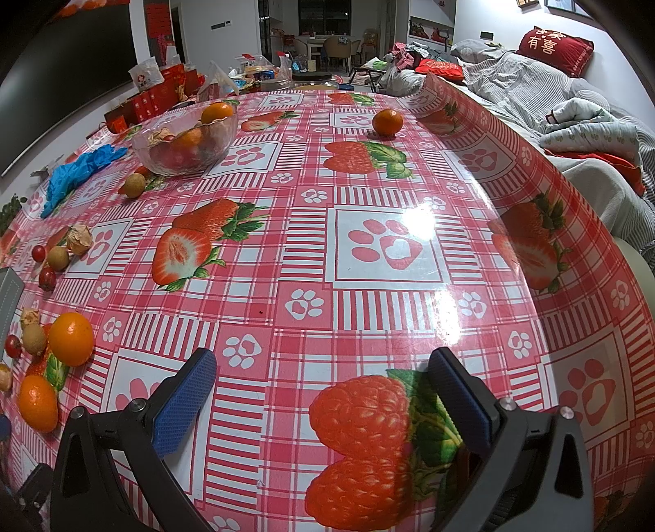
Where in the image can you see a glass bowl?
(186, 141)

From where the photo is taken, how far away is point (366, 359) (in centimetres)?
11.4

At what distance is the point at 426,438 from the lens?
8.9cm

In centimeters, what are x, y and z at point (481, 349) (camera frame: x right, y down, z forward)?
(8.6, 3.8, 11.2)

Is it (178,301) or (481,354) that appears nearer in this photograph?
(481,354)

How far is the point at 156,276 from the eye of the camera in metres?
0.14

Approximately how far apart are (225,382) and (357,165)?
20.8 centimetres

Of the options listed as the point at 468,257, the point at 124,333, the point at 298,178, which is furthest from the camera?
the point at 298,178

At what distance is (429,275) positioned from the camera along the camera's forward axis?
0.466 feet

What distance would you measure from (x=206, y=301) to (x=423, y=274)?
12.9 cm

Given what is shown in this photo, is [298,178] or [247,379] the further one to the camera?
[298,178]

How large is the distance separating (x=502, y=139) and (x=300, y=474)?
0.32 metres

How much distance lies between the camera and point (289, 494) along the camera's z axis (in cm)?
7.7

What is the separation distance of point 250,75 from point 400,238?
1092mm

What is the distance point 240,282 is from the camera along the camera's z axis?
14.2 cm

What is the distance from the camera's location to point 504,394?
9.5 cm

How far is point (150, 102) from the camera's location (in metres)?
1.31

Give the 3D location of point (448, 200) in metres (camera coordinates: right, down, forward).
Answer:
(0.108, -0.067, 0.187)
